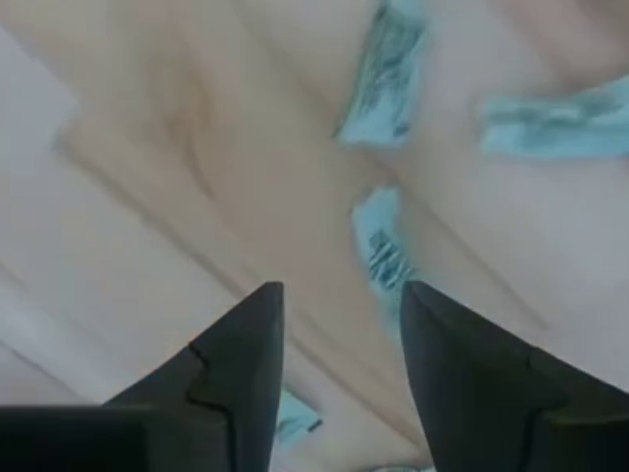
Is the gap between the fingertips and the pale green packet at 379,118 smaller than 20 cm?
Yes.
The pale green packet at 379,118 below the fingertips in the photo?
No.
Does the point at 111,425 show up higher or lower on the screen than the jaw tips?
Lower.
